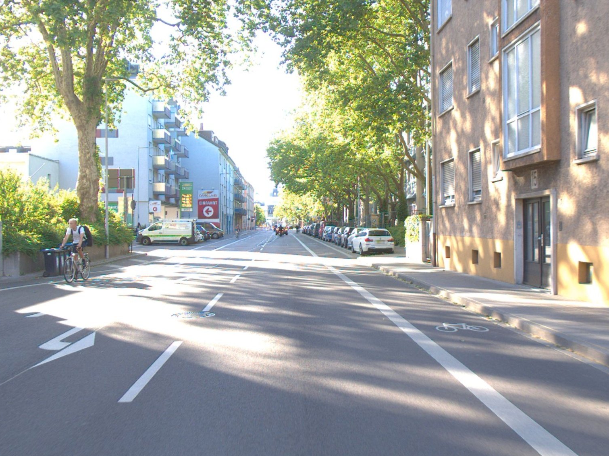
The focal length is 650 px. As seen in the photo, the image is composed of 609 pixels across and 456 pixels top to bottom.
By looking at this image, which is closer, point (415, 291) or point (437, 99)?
point (415, 291)

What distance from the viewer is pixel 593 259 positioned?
38.6ft

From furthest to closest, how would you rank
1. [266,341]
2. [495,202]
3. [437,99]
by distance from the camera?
[437,99], [495,202], [266,341]

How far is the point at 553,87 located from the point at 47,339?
1010cm

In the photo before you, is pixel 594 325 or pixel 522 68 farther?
pixel 522 68

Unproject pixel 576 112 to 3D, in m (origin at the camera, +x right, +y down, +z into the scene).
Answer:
(5.12, -2.07, 12.08)

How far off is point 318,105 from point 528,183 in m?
34.6

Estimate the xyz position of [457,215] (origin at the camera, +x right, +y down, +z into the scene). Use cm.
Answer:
(481, -38, 2033)

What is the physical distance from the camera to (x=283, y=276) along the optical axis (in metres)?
19.1

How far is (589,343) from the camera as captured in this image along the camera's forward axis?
7651 millimetres

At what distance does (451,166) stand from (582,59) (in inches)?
378

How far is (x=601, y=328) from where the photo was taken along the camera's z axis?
8.44 m

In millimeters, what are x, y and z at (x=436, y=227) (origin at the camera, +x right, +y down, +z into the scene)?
(4670, -14, 22882)

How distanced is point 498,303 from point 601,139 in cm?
325

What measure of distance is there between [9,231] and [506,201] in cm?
1673

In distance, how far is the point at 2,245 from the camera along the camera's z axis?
22.4 metres

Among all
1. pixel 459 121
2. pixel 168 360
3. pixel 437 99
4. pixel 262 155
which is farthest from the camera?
pixel 262 155

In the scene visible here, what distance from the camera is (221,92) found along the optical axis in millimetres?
39995

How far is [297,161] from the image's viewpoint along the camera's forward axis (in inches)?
2808

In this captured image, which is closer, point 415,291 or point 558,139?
point 558,139

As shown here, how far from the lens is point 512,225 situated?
15.5 m

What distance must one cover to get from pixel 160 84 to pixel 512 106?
110 feet

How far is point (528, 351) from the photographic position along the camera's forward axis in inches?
302
